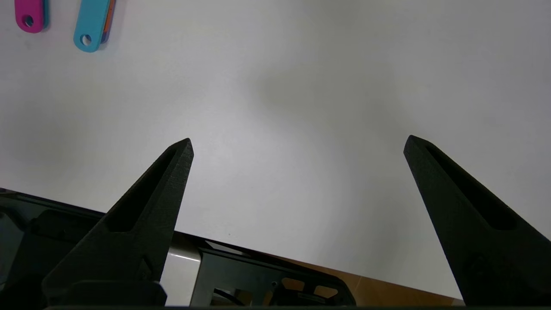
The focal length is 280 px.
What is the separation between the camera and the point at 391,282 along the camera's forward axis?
319mm

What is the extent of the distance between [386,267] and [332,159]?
14.2 cm

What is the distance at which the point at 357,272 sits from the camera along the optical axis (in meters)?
0.31

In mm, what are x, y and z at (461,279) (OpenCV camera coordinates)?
(58, 38, 88)

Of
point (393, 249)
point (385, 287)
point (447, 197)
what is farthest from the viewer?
point (385, 287)

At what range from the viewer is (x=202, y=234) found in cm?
29.3

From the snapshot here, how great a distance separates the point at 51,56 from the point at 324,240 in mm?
311

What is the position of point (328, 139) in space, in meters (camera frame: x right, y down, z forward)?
(0.049, -0.019, 0.273)

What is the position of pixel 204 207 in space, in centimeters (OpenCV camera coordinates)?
(-7.4, 4.9, 28.5)

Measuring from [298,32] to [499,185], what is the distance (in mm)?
260

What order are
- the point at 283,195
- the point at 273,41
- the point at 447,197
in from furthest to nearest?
the point at 283,195 > the point at 273,41 > the point at 447,197

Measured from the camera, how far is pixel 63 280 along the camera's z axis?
64mm

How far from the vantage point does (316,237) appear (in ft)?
0.98

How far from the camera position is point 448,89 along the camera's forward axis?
26.8cm

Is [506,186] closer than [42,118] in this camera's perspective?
No

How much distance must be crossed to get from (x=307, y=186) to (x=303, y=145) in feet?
0.14

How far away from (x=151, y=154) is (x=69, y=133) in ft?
0.26

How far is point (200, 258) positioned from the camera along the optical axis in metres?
0.38

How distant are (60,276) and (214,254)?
332 mm

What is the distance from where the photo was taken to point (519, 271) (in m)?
0.07

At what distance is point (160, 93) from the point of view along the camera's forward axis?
25.6 centimetres

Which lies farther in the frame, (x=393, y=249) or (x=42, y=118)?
(x=393, y=249)

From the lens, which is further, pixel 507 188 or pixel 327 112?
pixel 507 188
